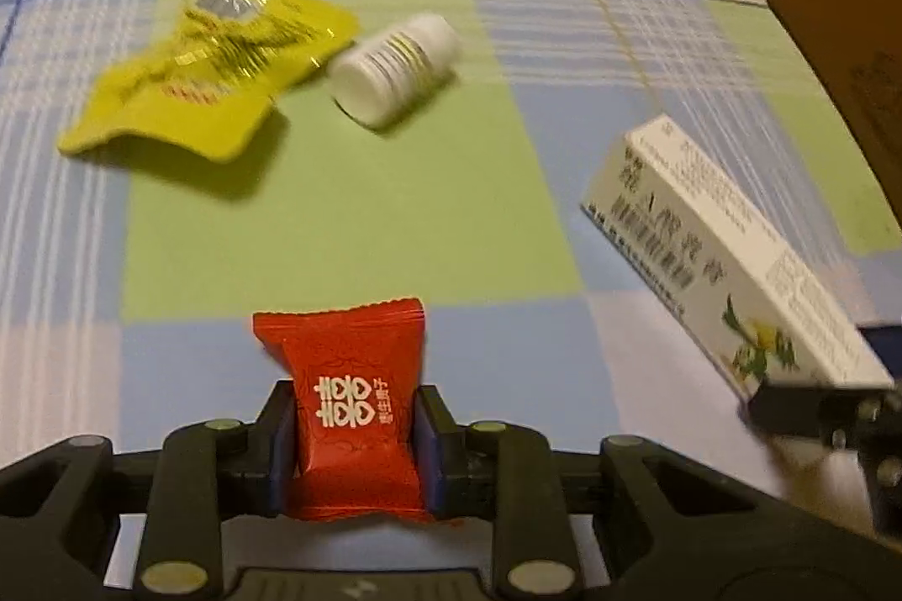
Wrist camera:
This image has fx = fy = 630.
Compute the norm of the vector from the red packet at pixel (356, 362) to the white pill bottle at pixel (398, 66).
10.8 cm.
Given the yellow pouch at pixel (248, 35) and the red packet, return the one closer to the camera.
The red packet.
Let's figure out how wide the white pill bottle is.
2.8 cm.
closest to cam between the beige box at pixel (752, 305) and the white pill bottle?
The beige box.
